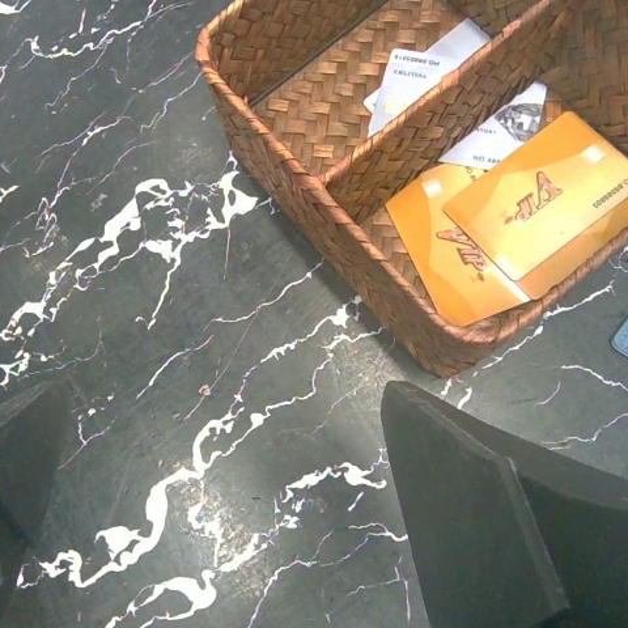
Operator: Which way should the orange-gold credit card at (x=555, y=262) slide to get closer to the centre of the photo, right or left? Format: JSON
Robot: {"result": "left"}
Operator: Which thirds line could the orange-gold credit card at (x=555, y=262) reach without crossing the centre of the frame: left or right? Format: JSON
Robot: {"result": "right"}
